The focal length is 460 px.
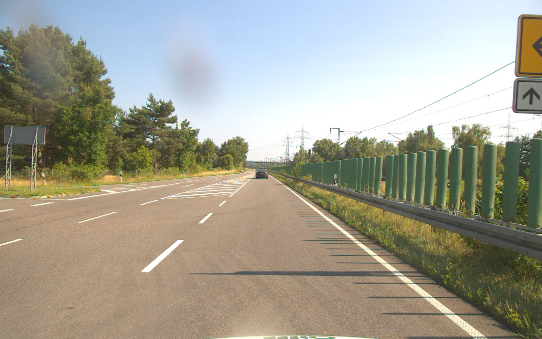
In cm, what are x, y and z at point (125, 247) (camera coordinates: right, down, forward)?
(-291, 150, 883)

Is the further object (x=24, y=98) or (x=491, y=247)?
(x=24, y=98)

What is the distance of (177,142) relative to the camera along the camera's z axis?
71.5 meters

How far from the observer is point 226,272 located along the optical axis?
22.1 feet

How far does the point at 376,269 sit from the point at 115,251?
15.3 ft

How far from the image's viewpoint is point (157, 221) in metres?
13.3

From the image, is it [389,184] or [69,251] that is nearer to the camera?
[69,251]

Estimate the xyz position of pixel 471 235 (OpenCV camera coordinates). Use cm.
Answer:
(326, 109, 759)

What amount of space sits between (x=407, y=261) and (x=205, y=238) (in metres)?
4.40

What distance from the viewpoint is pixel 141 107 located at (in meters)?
70.0

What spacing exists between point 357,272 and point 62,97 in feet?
139

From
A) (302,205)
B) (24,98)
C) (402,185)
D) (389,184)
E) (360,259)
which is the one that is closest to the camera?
(360,259)

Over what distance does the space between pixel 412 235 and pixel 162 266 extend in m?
5.49

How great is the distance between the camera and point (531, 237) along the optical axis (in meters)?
5.86

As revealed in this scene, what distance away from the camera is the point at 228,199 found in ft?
72.7

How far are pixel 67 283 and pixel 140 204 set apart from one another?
13.4 meters

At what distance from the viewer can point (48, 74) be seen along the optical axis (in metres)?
42.5

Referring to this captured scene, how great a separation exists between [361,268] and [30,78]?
1788 inches

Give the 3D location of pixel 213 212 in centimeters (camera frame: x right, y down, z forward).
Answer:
(-216, 151, 1589)

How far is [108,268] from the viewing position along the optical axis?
22.9ft

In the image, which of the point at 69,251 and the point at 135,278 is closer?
the point at 135,278

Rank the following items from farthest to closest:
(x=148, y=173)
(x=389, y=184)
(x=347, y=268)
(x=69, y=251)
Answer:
(x=148, y=173) → (x=389, y=184) → (x=69, y=251) → (x=347, y=268)

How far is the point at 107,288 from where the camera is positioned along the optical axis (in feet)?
19.2
